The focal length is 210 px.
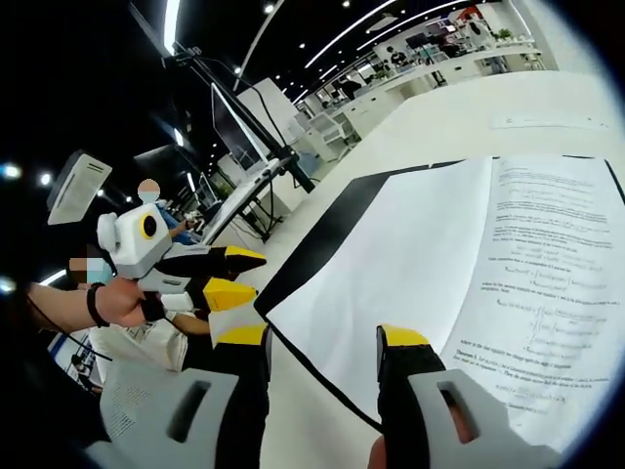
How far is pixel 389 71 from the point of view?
3.593 metres

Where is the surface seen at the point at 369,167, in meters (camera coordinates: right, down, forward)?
(0.107, -0.155, 0.420)

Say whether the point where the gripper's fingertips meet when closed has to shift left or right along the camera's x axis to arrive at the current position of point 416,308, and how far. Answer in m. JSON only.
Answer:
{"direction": "right", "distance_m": 0.071}

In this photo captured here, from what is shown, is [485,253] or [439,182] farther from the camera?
[439,182]

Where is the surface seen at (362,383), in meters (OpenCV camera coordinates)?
(0.031, 0.106, 0.123)

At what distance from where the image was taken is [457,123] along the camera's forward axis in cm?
31.0

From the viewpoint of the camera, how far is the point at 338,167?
56.3cm

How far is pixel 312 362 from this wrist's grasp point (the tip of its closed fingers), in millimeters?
69

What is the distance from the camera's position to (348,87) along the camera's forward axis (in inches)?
148.21

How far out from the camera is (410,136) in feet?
1.343

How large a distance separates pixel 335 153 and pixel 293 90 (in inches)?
112.28

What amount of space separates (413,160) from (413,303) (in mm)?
272

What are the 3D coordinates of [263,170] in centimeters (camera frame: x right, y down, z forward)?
(-12.5, -15.0, 42.4)

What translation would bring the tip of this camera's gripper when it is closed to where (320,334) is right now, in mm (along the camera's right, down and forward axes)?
(-4, 32, 62)

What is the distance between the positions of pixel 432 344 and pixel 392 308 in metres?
0.051

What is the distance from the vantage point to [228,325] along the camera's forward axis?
332 millimetres

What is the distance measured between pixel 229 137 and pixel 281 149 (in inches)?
6.56

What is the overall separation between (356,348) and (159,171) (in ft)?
5.941

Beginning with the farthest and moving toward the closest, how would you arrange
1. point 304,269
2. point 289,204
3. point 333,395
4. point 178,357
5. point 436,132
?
point 289,204 → point 178,357 → point 436,132 → point 304,269 → point 333,395

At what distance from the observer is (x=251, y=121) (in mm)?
509

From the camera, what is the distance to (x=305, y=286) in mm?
264

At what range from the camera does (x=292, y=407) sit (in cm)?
14.2

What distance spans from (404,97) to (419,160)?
2.719 m

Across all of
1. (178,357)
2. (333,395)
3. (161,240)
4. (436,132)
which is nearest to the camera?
(333,395)

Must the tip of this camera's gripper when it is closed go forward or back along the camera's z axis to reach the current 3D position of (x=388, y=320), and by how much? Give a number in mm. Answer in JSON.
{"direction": "forward", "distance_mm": 26}

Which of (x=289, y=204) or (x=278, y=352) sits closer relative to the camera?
(x=278, y=352)
